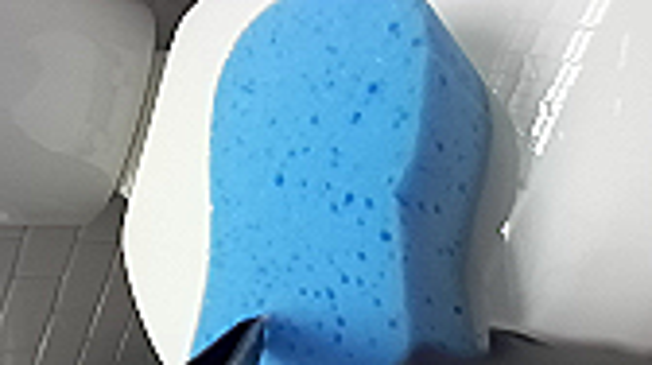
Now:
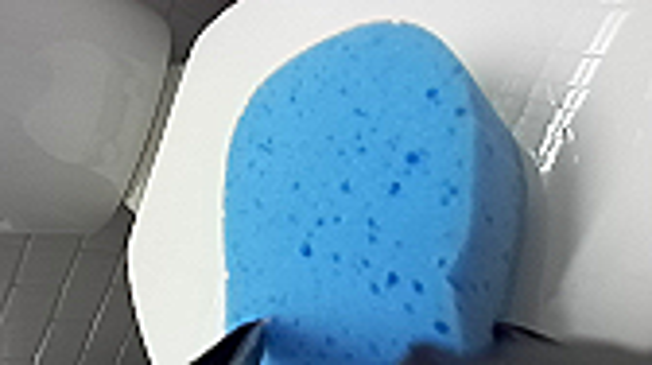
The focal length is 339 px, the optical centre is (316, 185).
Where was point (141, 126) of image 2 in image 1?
[130, 115]
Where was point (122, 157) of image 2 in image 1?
[113, 146]
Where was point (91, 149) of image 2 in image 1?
[82, 139]
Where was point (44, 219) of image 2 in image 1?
[40, 210]
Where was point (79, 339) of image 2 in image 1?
[80, 335]
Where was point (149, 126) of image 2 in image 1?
[137, 115]
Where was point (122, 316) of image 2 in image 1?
[122, 308]
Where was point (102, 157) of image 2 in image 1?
[94, 146]
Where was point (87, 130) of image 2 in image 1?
[77, 120]
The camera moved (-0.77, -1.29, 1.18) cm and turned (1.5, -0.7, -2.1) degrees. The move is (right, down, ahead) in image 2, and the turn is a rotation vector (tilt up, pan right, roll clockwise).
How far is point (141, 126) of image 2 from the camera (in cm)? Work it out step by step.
In image 1: (130, 115)
Lens distortion: small
With the camera's turn undone = (130, 115) rotated by (-1.5, 0.7, 2.1) degrees = (139, 118)
Parallax in y = 118 − 126 = -8 px, too small to triangulate
Estimated depth ≈ 44.4 cm
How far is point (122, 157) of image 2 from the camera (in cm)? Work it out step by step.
In image 1: (113, 146)
Lens distortion: small
With the camera's turn undone = (113, 146) rotated by (-1.5, 0.7, 2.1) degrees = (121, 148)
Parallax in y = 148 − 157 = -9 px, too small to triangulate
Estimated depth ≈ 44.3 cm
